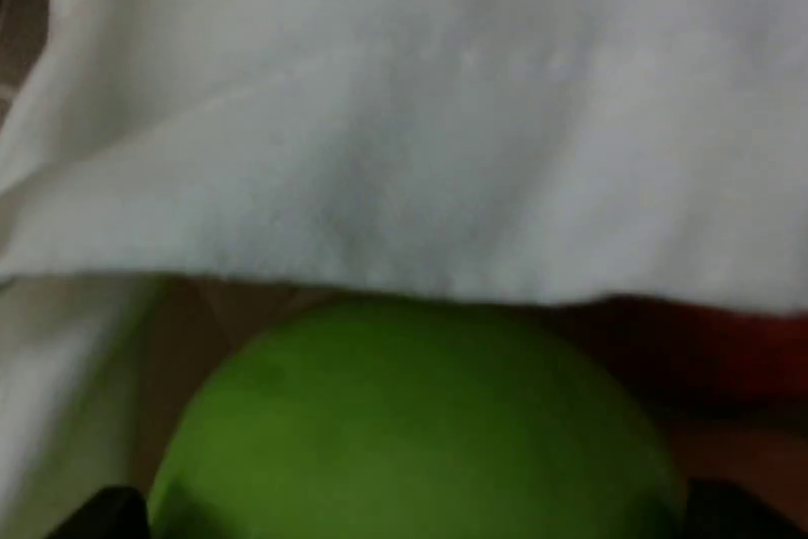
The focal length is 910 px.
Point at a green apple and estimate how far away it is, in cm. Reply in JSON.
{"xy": [416, 469], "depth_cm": 9.7}
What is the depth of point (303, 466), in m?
0.10
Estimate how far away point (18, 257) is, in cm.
9.5
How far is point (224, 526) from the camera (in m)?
0.10
